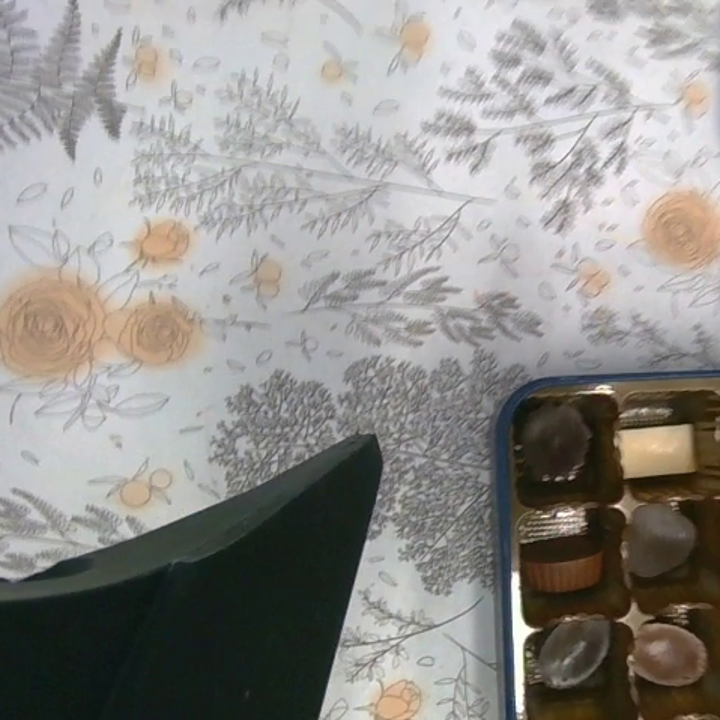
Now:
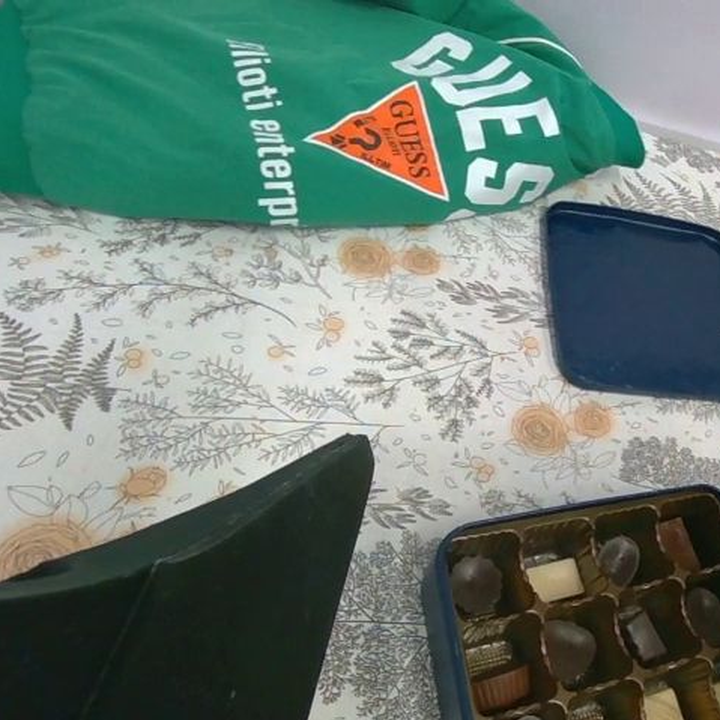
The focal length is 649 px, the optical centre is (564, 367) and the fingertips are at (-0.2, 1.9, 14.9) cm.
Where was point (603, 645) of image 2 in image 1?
[704, 545]
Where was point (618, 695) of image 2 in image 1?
[709, 615]
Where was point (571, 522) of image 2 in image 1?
[696, 392]
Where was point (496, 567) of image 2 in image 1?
[585, 424]
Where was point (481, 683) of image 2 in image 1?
[541, 566]
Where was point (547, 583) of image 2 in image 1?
[647, 457]
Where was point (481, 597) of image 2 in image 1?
[559, 462]
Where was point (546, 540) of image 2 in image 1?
[658, 396]
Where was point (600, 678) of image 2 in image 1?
[690, 590]
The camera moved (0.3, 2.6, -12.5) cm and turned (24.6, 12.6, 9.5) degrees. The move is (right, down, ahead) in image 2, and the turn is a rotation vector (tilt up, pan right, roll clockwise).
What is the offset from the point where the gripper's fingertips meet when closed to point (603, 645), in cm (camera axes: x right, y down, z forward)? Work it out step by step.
In image 1: (704, 545)
Lens distortion: small
Without the rotation = (704, 545) rotated by (-24.6, -12.6, -9.5) degrees = (633, 875)
Disparity in y = 875 - 645 = 230 px
Pixels from centre = 875 - 367 = 508 px
Depth = (focal length * move down - pixels from centre * move ahead) / disparity = (649 * 2.6 - 508 * (-12.5)) / 230 = (1687.4 - (-6350)) / 230 = 8037.4 / 230 = 34.9 cm
Right of the camera = (x - centre x) * depth / focal length = (603 - 564) * 34.9 / 649 = 2.1 cm
Down from the camera = (y - centre y) * depth / focal length = (645 - 367) * 34.9 / 649 = 14.9 cm
From the fingertips = (right, down, depth) - fingertips = (2.1, 14.9, 34.9) - (-0.2, 1.9, 14.9) = (2.3, 13.0, 20.0) cm
If I closed now, would that point be between the fingertips? no
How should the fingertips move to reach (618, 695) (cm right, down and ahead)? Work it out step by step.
In image 1: (709, 615)
Lens distortion: small
Without the rotation = (709, 615) rotated by (-24.6, -12.6, -9.5) degrees = (661, 979)
Disparity in y = 979 - 695 = 284 px
Pixels from centre = 979 - 367 = 612 px
Depth = (focal length * move down - pixels from centre * move ahead) / disparity = (649 * 2.6 - 612 * (-12.5)) / 284 = (1687.4 - (-7650)) / 284 = 9337.4 / 284 = 32.9 cm
Right of the camera = (x - centre x) * depth / focal length = (618 - 564) * 32.9 / 649 = 2.7 cm
Down from the camera = (y - centre y) * depth / focal length = (695 - 367) * 32.9 / 649 = 16.6 cm
From the fingertips = (right, down, depth) - fingertips = (2.7, 16.6, 32.9) - (-0.2, 1.9, 14.9) = (2.9, 14.7, 18.0) cm
If I closed now, would that point be between the fingertips? no
